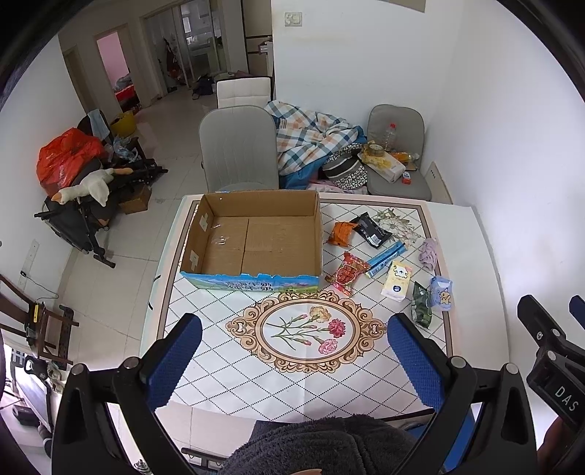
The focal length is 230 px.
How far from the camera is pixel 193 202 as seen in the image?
732 mm

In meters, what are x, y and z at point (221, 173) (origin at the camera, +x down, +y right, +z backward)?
(-0.390, -0.374, -1.073)

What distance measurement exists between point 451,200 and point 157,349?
125.7cm

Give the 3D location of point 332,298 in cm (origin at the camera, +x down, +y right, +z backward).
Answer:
(12.7, 9.8, -55.8)

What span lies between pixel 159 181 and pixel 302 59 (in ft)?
5.579

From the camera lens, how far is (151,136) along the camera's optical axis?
2357mm

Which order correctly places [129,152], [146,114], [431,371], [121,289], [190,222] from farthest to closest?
[146,114] > [129,152] > [121,289] > [190,222] > [431,371]

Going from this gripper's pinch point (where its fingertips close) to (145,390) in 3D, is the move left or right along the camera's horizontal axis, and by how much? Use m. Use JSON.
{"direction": "left", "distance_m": 0.054}

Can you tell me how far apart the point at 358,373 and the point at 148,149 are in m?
3.040

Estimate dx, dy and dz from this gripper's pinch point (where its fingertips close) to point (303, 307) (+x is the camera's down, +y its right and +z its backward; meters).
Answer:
(0.114, 0.024, -0.416)

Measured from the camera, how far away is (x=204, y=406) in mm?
413

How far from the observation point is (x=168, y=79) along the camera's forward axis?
315.4 cm

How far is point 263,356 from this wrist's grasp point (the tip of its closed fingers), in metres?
0.425

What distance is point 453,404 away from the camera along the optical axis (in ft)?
0.149

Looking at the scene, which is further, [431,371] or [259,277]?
[259,277]

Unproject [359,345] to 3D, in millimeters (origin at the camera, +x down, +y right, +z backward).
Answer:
(236, 159, -494)

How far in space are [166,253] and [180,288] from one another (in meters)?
0.141

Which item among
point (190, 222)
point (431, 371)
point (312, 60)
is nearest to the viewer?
point (431, 371)

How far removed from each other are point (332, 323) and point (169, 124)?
3.354 m

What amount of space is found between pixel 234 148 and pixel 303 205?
1.909ft

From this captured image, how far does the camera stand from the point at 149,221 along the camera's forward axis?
1.592m

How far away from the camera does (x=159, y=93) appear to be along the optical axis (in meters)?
3.111

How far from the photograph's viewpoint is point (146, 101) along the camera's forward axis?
3055mm

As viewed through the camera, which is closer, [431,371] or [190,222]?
[431,371]

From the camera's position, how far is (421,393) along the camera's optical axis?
2.75 inches

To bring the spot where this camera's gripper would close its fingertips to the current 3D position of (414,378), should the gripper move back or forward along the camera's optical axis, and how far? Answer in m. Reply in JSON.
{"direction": "back", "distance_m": 0.052}

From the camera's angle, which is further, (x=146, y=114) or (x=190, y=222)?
(x=146, y=114)
